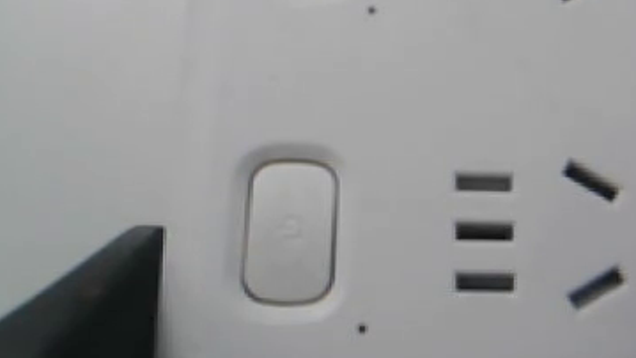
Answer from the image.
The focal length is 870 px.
<question>To switch this shot from landscape to portrait, suppose you rotate it a quarter turn to the right, clockwise. Would the switch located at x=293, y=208 then sit above or below the power strip? Answer in JSON.</question>
<answer>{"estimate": "above"}</answer>
<question>In the camera's view, which way would the power strip need to slide to line up with the switch: right or left? Answer in JSON.</question>
<answer>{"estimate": "left"}</answer>
